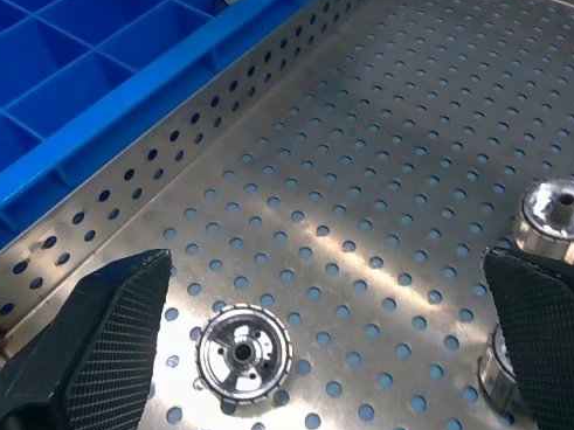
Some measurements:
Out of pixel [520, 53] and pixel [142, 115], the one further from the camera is pixel [520, 53].
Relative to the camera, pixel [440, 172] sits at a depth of 10.6 in.
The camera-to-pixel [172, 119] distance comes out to 9.0 in.
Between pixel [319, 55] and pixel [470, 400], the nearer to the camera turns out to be pixel [470, 400].
